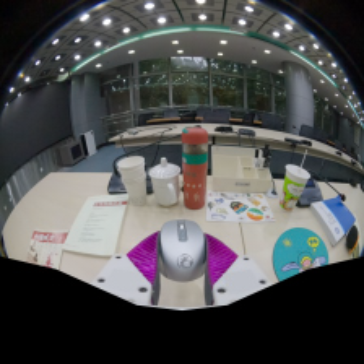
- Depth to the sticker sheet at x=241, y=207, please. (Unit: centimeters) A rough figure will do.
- 41 cm
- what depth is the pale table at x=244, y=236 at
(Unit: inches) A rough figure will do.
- 12 in
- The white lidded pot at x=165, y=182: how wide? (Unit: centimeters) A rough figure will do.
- 7 cm
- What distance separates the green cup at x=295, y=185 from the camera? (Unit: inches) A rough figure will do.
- 12 in
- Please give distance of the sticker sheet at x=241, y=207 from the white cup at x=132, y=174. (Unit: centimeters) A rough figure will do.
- 34 cm
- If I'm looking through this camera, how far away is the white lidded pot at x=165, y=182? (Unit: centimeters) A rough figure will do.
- 37 cm
